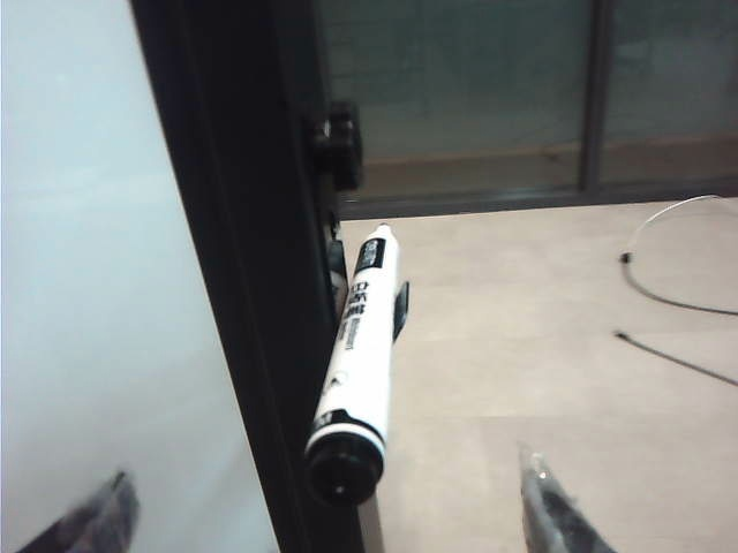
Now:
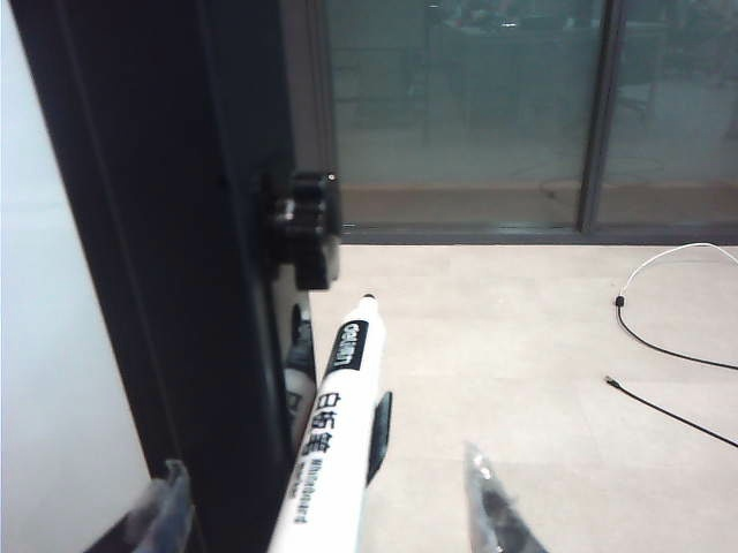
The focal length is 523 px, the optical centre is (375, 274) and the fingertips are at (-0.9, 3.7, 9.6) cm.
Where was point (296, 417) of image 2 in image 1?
[337, 298]
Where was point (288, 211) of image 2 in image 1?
[326, 130]
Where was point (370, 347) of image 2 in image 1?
[388, 255]
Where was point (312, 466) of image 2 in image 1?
[353, 321]
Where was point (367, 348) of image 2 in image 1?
[385, 255]
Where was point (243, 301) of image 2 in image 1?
[298, 195]
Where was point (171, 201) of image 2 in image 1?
[248, 122]
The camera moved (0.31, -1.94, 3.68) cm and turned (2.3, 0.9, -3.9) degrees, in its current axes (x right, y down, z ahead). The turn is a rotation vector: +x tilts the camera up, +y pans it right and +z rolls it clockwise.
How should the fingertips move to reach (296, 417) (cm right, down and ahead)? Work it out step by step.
Same point in image 1: (337, 298)
Lens distortion: small
With the camera's turn undone = (337, 298) rotated by (-2.3, -0.9, 3.9) degrees = (326, 316)
Disparity in y = 316 - 417 = -101 px
Pixels from centre = 316 - 274 = 42 px
Depth = (focal length × move down - pixels from centre × move ahead) / disparity = (523 × (-1.94) - 42 × 3.68) / (-101) = (-1014.62 - 154.56) / (-101) = -1169.18 / (-101) = 11.6 cm
Right of the camera = (x - centre x) × depth / focal length = (296 - 375) × 11.6 / 523 = -1.8 cm
Down from the camera = (y - centre y) × depth / focal length = (417 - 274) × 11.6 / 523 = 3.2 cm
From the fingertips = (right, down, depth) - fingertips = (-1.8, 3.2, 11.6) - (-0.9, 3.7, 9.6) = (-0.9, -0.5, 2.0) cm
Between the fingers? no
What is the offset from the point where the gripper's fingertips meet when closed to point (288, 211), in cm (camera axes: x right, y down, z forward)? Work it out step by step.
Same point in image 1: (326, 130)
Lens distortion: small
With the camera's turn undone = (326, 130) rotated by (-2.3, -0.9, 3.9) degrees = (327, 149)
Disparity in y = 149 - 211 = -62 px
Pixels from centre = 149 - 274 = -125 px
Depth = (focal length × move down - pixels from centre × move ahead) / disparity = (523 × (-1.94) - (-125) × 3.68) / (-62) = (-1014.62 - (-460)) / (-62) = -554.62 / (-62) = 8.9 cm
Right of the camera = (x - centre x) × depth / focal length = (288 - 375) × 8.9 / 523 = -1.5 cm
Down from the camera = (y - centre y) × depth / focal length = (211 - 274) × 8.9 / 523 = -1.1 cm
From the fingertips = (right, down, depth) - fingertips = (-1.5, -1.1, 8.9) - (-0.9, 3.7, 9.6) = (-0.6, -4.8, -0.7) cm
Between the fingers? no
